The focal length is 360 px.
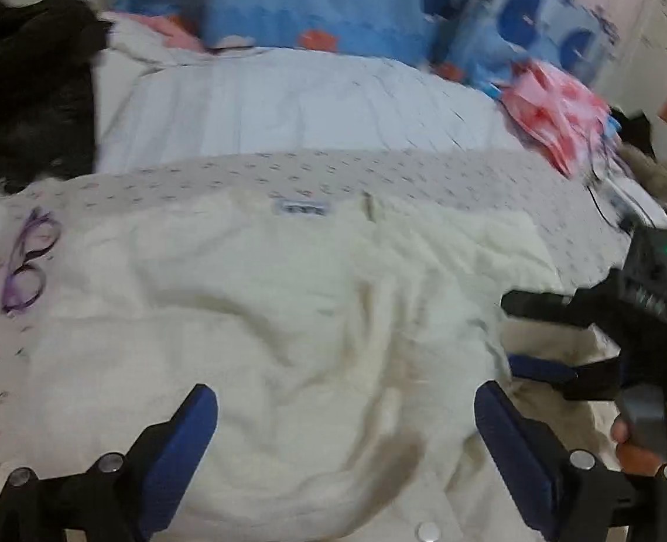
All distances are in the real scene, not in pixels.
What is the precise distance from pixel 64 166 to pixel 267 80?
1.354 feet

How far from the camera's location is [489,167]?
62.9cm

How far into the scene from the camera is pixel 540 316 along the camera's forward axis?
183 millimetres

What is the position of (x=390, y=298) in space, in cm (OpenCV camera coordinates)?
(5.2, 2.5, 32.4)

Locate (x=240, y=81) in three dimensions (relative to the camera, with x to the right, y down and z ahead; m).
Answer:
(-0.175, -0.357, 0.598)

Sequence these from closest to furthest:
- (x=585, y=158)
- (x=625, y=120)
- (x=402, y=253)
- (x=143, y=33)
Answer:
1. (x=402, y=253)
2. (x=143, y=33)
3. (x=585, y=158)
4. (x=625, y=120)

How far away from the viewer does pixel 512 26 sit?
0.764 meters

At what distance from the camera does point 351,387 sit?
0.812 feet

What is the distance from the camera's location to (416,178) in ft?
1.802

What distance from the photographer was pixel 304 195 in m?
0.460

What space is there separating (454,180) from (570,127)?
48.4 centimetres

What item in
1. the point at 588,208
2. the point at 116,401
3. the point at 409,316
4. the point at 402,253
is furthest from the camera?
the point at 588,208

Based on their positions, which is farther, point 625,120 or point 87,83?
point 625,120

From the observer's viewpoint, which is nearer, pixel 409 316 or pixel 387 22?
pixel 409 316

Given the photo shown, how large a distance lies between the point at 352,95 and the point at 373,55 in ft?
1.073

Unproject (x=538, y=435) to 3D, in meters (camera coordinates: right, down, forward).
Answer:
(0.055, 0.043, 0.078)

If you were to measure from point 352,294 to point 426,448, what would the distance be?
14.9 centimetres

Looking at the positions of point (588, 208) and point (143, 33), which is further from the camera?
point (588, 208)

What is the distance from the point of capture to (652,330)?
0.140 meters

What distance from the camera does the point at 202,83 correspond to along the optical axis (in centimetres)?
56.4

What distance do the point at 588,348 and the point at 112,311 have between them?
40.0 cm

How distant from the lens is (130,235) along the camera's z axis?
30.3cm

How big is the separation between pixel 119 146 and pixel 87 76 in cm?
13.9
